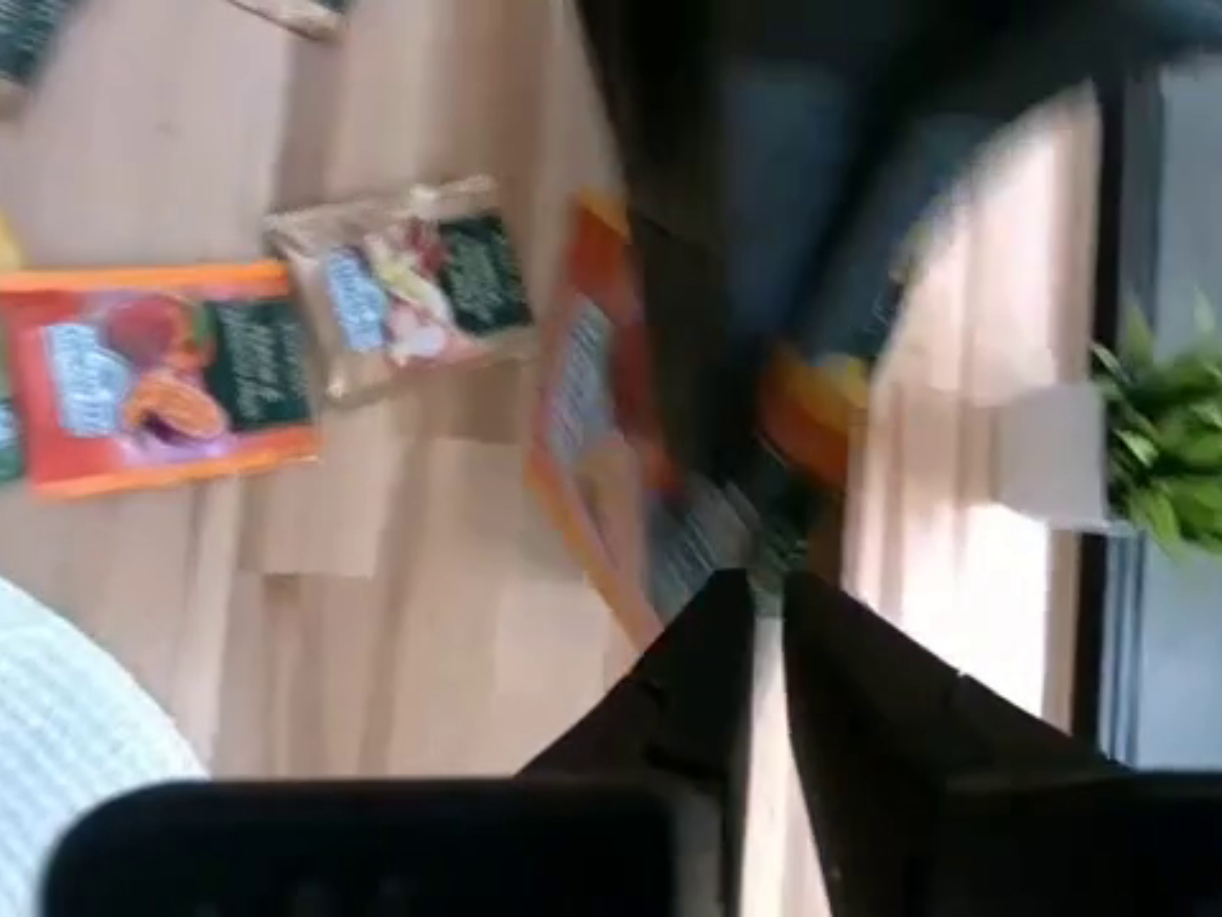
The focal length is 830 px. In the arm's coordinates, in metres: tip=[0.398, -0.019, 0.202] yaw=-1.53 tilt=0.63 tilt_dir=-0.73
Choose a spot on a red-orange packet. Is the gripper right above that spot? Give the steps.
Red-orange packet: at (156, 352)
Where the gripper would land: (466, 549)
Offset right in the image ≈ -0.096 m
Offset up in the image ≈ 0.060 m
Image right, in the arm's axes = (cos(yaw), sin(yaw)) = (cos(-1.53), sin(-1.53)) = (0.041, -0.999)
Image up, in the arm's axes = (-sin(yaw), cos(yaw)) = (0.999, 0.041)
Move = offset right · image right + offset up · image up = -0.096 · (0.041, -0.999) + 0.060 · (0.999, 0.041) = (0.056, 0.098) m
Target = tip + move = (0.398, -0.019) + (0.056, 0.098) = (0.454, 0.079) m
Distance to move = √(0.056² + 0.098²) = 0.113 m
Lined up (within 0.02 m)? 0.113 ≥ 0.02, so no
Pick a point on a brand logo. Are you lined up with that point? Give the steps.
Brand logo: at (92, 380)
Where the gripper would land: (466, 549)
Offset right in the image ≈ -0.111 m
Offset up in the image ≈ 0.051 m
Image right, in the arm's axes = (cos(yaw), sin(yaw)) = (cos(-1.53), sin(-1.53)) = (0.041, -0.999)
Image up, in the arm's axes = (-sin(yaw), cos(yaw)) = (0.999, 0.041)
Move = offset right · image right + offset up · image up = -0.111 · (0.041, -0.999) + 0.051 · (0.999, 0.041) = (0.046, 0.113) m
Target = tip + move = (0.398, -0.019) + (0.046, 0.113) = (0.444, 0.094) m
Distance to move = √(0.046² + 0.113²) = 0.122 m
Lined up (within 0.02 m)? 0.122 ≥ 0.02, so no
